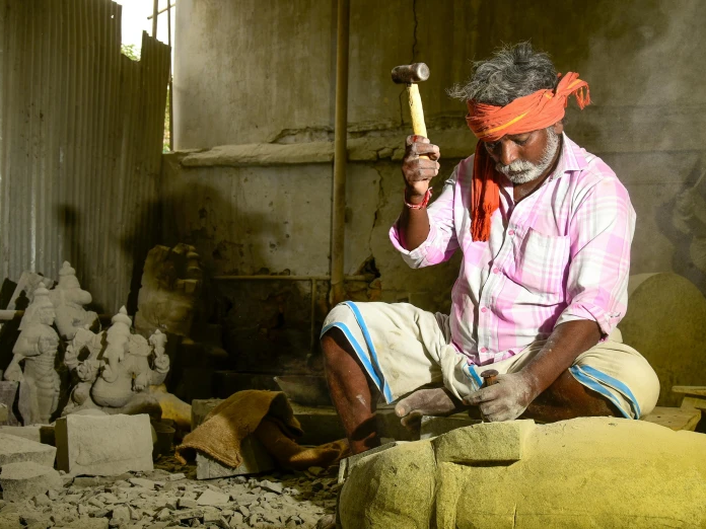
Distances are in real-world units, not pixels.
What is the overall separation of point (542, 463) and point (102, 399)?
365 centimetres

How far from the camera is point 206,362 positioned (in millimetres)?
6976

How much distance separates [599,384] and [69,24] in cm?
555

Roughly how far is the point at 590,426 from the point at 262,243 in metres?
5.45

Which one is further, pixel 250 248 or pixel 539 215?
pixel 250 248

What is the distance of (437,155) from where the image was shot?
2.92 meters

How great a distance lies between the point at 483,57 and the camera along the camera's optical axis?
671 cm

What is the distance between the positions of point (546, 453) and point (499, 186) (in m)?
1.32

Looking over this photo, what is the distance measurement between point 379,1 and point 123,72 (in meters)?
2.42

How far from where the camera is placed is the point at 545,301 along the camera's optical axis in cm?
294

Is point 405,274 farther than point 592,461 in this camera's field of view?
Yes

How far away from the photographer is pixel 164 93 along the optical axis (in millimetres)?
7750

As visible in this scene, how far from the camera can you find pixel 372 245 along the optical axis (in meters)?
7.05

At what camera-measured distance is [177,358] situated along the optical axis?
265 inches

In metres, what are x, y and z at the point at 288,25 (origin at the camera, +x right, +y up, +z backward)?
(-0.60, 2.23, -7.38)

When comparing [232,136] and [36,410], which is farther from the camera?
[232,136]

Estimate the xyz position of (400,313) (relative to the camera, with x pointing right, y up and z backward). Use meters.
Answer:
(0.19, -0.20, -3.20)

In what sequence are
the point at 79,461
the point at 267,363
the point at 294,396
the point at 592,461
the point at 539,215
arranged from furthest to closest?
1. the point at 267,363
2. the point at 294,396
3. the point at 79,461
4. the point at 539,215
5. the point at 592,461

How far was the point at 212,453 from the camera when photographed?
383 centimetres

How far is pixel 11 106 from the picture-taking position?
235 inches

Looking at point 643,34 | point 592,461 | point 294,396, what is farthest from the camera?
point 643,34

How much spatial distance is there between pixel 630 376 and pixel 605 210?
0.59 m

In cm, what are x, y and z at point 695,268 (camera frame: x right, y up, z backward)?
(254, -3, -589)
